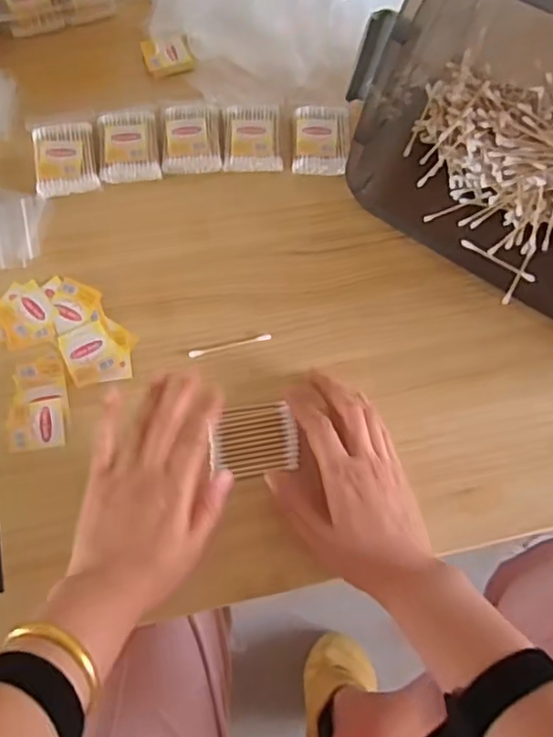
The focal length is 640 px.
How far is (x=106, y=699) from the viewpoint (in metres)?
0.462

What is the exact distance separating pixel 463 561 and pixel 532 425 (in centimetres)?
13.1

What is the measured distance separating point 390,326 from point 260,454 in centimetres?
16.6

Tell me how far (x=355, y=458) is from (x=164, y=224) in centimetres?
26.4

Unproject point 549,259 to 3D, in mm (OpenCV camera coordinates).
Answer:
(248, -102, 596)

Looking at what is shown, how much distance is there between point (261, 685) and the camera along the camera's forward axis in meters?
0.944

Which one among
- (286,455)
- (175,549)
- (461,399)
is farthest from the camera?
(461,399)

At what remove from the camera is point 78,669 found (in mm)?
380

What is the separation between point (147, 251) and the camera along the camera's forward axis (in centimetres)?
56.0

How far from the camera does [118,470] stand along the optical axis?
1.518ft

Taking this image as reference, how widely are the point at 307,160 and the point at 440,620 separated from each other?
400 mm

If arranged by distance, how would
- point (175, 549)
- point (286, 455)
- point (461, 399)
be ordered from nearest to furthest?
point (175, 549)
point (286, 455)
point (461, 399)

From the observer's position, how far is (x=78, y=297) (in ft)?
1.799

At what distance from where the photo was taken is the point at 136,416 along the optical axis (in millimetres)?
479

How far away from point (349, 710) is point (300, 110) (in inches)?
27.14

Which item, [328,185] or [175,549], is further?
[328,185]

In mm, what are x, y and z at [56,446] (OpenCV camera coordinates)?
(-177, 61, 511)

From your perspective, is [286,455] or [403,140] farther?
[403,140]

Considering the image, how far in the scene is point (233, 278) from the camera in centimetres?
55.9

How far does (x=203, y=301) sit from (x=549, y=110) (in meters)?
0.366

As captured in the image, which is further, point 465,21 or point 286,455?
point 465,21

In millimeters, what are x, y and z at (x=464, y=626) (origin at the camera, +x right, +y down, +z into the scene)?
(113, 155, 423)

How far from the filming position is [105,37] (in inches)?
26.43
